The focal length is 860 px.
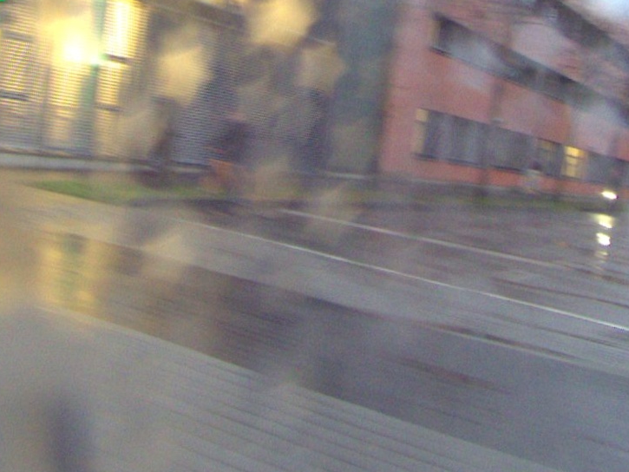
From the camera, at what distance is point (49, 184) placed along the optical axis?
46.6ft

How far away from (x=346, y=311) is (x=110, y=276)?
2193mm

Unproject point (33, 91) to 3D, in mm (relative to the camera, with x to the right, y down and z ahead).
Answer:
(-5758, -2844, 17132)

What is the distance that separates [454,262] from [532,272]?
45.6 inches

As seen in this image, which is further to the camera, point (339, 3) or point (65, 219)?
point (339, 3)

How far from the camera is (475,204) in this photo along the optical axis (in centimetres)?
2607

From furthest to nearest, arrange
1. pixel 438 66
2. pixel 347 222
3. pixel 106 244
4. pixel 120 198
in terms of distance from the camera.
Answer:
pixel 438 66 > pixel 347 222 > pixel 120 198 > pixel 106 244

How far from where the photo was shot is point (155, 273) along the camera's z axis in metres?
8.44

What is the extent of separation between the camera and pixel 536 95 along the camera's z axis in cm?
4309

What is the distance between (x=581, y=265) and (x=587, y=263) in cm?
34

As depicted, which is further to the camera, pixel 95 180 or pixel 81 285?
pixel 95 180

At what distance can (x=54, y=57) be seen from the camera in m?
17.4

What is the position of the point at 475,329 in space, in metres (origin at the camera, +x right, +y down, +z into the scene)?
(1.51, 0.83, 8.18)

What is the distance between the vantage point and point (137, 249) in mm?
9570

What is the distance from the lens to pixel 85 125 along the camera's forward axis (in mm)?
18489

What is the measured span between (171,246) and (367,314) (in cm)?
313

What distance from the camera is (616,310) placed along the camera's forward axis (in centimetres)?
1033

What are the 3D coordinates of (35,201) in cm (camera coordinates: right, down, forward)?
(-412, -49, 1246)

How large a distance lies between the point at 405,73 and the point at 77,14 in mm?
13514

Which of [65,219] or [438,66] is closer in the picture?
[65,219]

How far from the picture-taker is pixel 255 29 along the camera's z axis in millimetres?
23076

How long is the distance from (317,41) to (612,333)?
716 inches

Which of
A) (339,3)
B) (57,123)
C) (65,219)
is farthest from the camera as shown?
(339,3)
